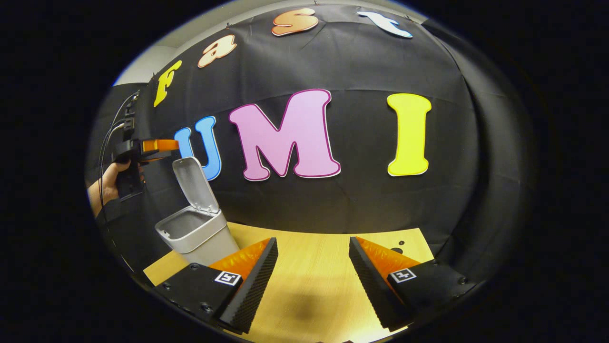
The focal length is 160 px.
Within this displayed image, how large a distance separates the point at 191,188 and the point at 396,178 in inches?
27.08

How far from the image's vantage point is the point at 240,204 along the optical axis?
0.64 metres

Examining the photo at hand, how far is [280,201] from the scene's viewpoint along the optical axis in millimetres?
585

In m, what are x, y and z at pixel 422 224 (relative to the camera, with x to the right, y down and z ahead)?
(0.515, 0.245, 0.496)

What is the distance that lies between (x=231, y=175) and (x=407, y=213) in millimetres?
741

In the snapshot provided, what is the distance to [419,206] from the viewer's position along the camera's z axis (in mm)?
472

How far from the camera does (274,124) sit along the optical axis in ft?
1.49

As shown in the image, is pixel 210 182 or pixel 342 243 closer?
pixel 342 243

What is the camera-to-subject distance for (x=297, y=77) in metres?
0.39

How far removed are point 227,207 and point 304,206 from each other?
16.04 inches

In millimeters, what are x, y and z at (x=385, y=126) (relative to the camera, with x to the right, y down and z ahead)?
(245, -174, 401)

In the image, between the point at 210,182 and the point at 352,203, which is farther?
the point at 210,182

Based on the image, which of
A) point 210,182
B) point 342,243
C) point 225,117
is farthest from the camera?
point 210,182

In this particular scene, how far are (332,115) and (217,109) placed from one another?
437 millimetres

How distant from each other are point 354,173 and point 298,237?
1.336ft

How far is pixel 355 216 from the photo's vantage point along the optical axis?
1.801 ft

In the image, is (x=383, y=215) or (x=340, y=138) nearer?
(x=340, y=138)

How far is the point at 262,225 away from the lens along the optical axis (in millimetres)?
680

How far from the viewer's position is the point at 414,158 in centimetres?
41.7

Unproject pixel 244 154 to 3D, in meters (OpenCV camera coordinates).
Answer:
(-0.225, -0.089, 0.518)

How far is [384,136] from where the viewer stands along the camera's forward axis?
41.4 cm

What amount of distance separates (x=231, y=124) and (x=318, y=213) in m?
0.51

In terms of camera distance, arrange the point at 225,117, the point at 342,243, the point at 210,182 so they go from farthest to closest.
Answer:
the point at 210,182, the point at 342,243, the point at 225,117
